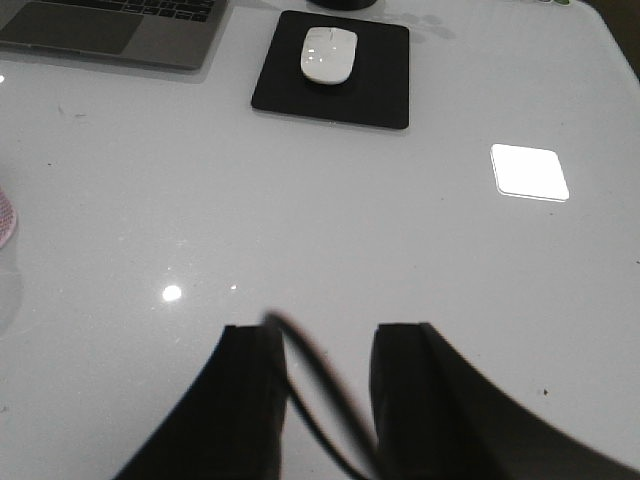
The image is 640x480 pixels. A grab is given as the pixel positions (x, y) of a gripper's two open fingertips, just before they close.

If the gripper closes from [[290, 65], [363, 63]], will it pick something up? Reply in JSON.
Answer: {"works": true}

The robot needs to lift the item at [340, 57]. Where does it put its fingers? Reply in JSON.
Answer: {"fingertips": [[292, 58], [361, 68]]}

